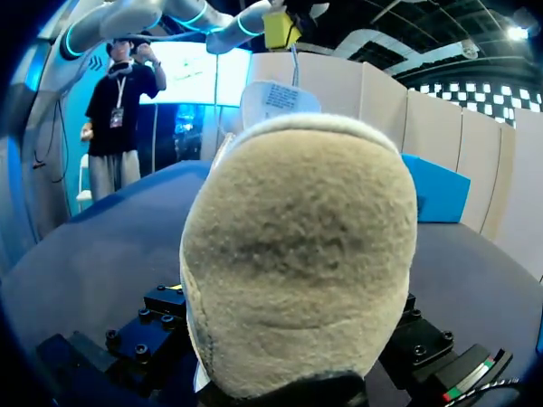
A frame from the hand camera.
is pixel (249, 331) closer than 0.027 m to the camera
(a) Yes
(b) No
(b) No
depth from camera for pixel (211, 68)
(a) 1.39 m
(b) 2.27 m
(c) 3.71 m
(d) 0.85 m
(a) 1.39 m
what is distance of pixel (249, 283) to the camera
(a) 0.02 m
(b) 0.04 m
(b) 0.04 m
